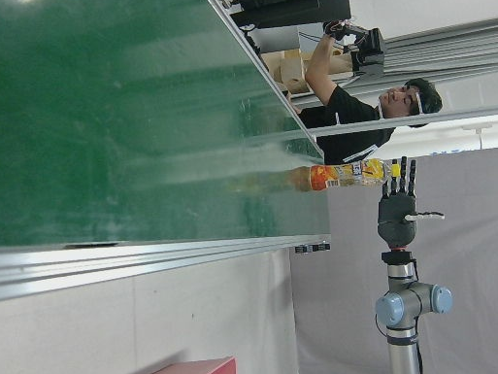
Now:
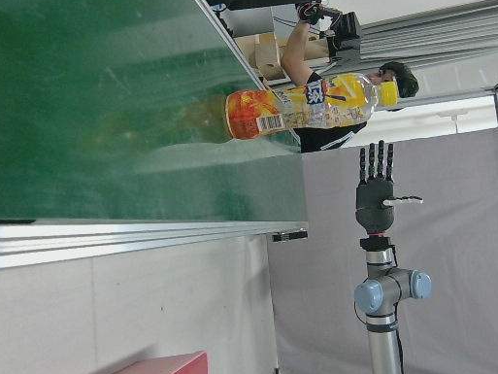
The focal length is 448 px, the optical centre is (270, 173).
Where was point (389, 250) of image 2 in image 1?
[411, 264]
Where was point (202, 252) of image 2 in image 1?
[229, 262]
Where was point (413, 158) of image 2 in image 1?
[435, 173]
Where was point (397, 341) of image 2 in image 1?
[417, 354]
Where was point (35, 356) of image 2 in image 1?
[86, 355]
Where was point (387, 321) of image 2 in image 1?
[408, 334]
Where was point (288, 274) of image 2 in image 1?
[310, 285]
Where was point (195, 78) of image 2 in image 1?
[234, 107]
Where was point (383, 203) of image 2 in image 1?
[405, 218]
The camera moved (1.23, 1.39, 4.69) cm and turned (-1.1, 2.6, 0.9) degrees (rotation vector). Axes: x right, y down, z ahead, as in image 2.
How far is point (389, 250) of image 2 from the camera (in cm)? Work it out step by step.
In image 1: (411, 264)
Lens distortion: small
Without the rotation = (411, 264) rotated by (1.1, -2.6, -0.9) degrees = (390, 252)
Disparity in y = 252 - 250 = 2 px, too small to triangulate
Depth by eye ~ 132.6 cm
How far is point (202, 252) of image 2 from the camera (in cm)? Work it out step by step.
In image 1: (229, 262)
Lens distortion: small
Without the rotation = (229, 262) rotated by (1.1, -2.6, -0.9) degrees = (210, 254)
Disparity in x = 210 - 202 = 8 px, too small to triangulate
Depth by eye ~ 103.7 cm
